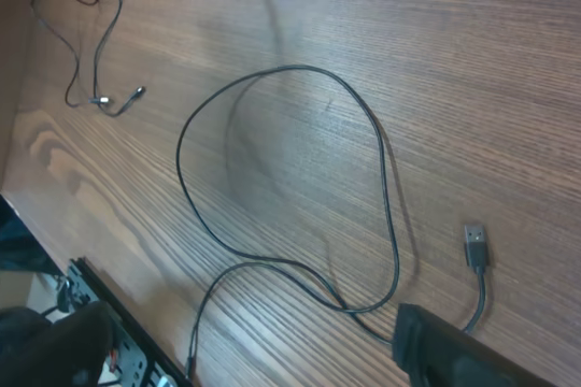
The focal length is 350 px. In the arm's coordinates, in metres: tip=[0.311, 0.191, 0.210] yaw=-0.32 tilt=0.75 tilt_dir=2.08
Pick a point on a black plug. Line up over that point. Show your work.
Black plug: pixel (477, 243)
Going straight down, the gripper lands at: (414, 248)
Offset right in the image ≈ 0.043 m
Offset up in the image ≈ 0.007 m
Image right, in the arm's axes = (cos(yaw), sin(yaw)) = (cos(-0.32), sin(-0.32)) = (0.949, -0.315)
Image up, in the arm's axes = (-sin(yaw), cos(yaw)) = (0.315, 0.949)
Move = offset right × image right + offset up × image up = 0.043 × (0.949, -0.315) + 0.007 × (0.315, 0.949) = (0.043, -0.007) m
New position = tip + move = (0.311, 0.191) + (0.043, -0.007) = (0.354, 0.184) m
Distance to move = √(0.043² + (-0.007)²) = 0.044 m
Lined up before the move (within 0.02 m)? 0.044 ≥ 0.02, so no
